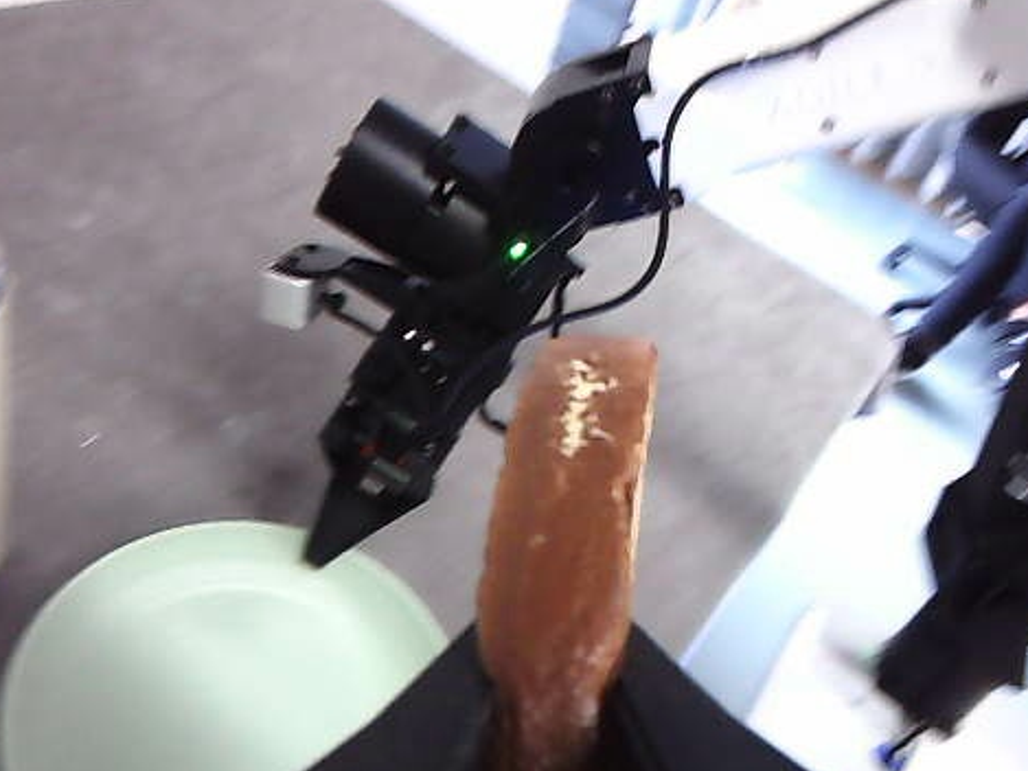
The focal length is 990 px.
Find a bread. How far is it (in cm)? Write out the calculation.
Location: (562, 539)
Edges: (482, 583), (630, 599)
Size in the image = √((630 − 482)² + (599 − 583)²) = 149 px
Actual size ≈ 1.5 cm
Depth = focal length × actual size / size in the image = 990 × 1.5 / 149 = 10.0 cm
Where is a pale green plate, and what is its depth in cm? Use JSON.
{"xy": [200, 664], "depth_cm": 47.8}
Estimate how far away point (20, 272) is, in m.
0.64
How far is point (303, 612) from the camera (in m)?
0.51
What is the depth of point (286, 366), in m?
0.65
